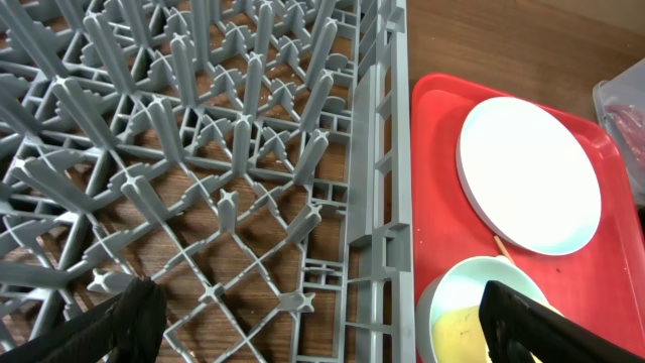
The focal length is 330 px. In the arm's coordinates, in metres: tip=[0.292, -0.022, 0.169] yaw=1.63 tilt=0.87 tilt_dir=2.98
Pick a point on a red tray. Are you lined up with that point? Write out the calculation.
Red tray: at (590, 281)
Spot straight below the gripper: (264, 307)
Gap right in the picture ≈ 0.346 m
Gap up in the picture ≈ 0.030 m
Picture right, in the arm's axes = (cos(yaw), sin(yaw)) = (cos(1.63), sin(1.63)) = (-0.059, 0.998)
Picture up, in the arm's axes = (-sin(yaw), cos(yaw)) = (-0.998, -0.059)
Move = gap right × picture right + gap up × picture up = 0.346 × (-0.059, 0.998) + 0.030 × (-0.998, -0.059) = (-0.050, 0.344) m
Target = tip + move = (0.292, -0.022) + (-0.050, 0.344) = (0.242, 0.322) m
Length of the move = √((-0.050)² + 0.344²) = 0.348 m
Lined up (within 0.02 m)? 0.348 ≥ 0.02, so no
